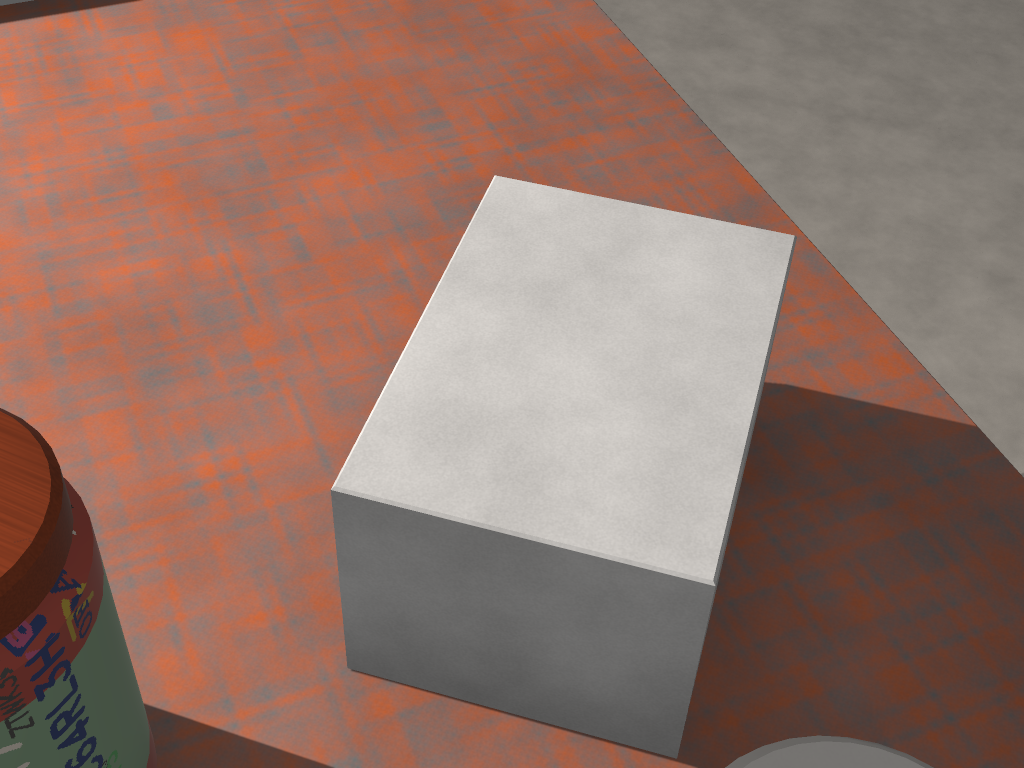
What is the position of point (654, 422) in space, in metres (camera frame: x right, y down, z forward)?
(0.037, 0.010, 0.352)

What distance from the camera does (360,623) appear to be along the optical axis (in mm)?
369

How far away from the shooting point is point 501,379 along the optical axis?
0.361 meters

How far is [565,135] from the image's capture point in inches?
22.89

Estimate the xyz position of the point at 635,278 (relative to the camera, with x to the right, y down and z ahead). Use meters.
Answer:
(0.036, -0.030, 0.393)

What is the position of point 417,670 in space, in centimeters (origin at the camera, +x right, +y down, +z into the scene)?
(-2.6, 7.9, 37.7)

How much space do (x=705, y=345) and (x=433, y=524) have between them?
9.5cm

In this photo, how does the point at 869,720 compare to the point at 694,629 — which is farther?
the point at 869,720

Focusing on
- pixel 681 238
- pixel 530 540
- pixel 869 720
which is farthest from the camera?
pixel 681 238

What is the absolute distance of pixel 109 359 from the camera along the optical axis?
0.475 m

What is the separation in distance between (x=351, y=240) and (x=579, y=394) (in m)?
0.195

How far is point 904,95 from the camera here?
1846mm

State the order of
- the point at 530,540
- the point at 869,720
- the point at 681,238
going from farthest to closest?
the point at 681,238 → the point at 869,720 → the point at 530,540

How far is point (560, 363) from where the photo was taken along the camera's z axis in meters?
0.366

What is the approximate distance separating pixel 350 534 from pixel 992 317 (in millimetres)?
1319

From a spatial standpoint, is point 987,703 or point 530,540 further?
point 987,703

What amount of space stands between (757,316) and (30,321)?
0.263 m

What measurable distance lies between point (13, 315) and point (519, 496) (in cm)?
24.5

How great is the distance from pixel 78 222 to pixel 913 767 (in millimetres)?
366

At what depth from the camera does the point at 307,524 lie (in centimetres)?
42.5

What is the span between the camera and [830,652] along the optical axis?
397 mm

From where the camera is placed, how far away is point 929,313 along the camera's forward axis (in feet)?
5.002

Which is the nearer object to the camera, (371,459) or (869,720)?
(371,459)
